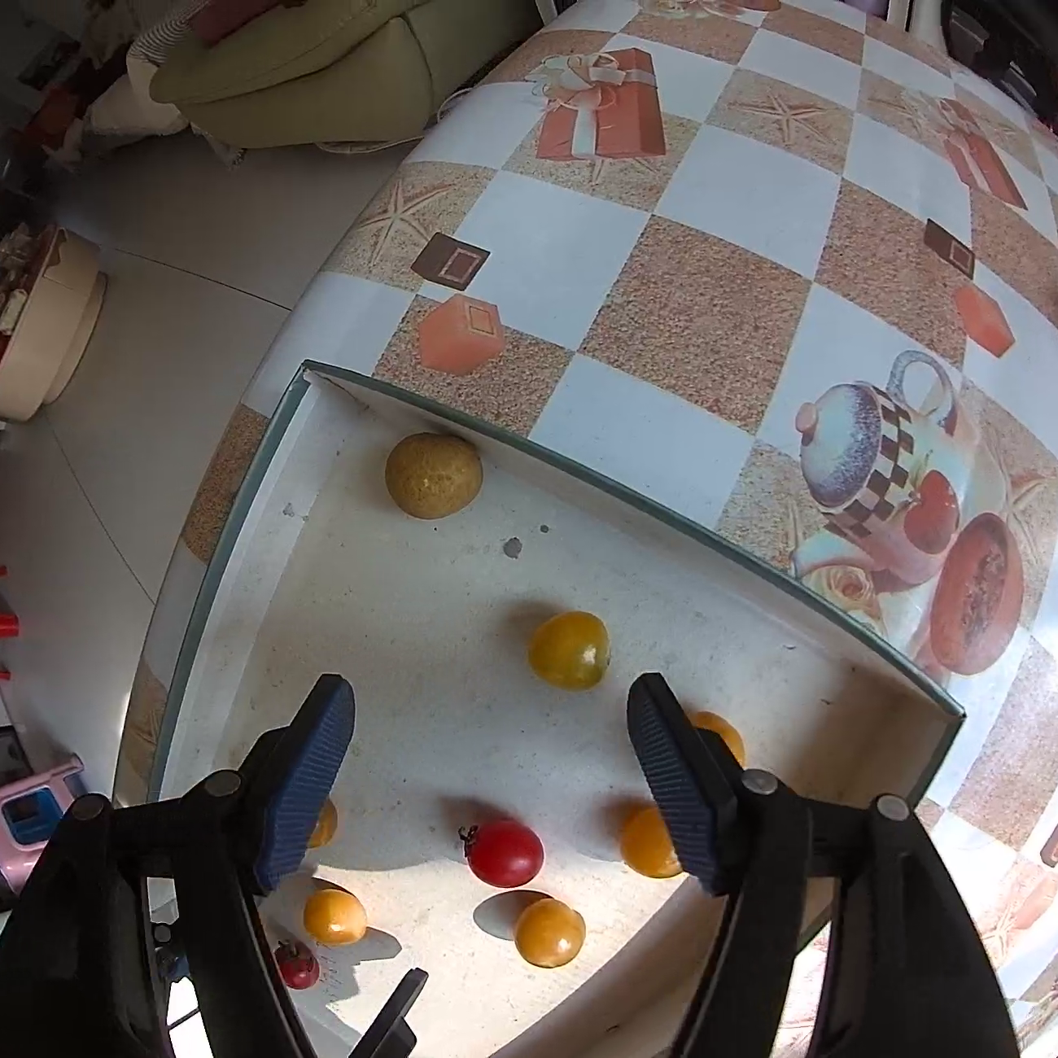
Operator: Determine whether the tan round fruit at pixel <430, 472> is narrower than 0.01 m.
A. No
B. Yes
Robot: A.
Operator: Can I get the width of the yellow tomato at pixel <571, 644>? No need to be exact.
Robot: 0.02 m
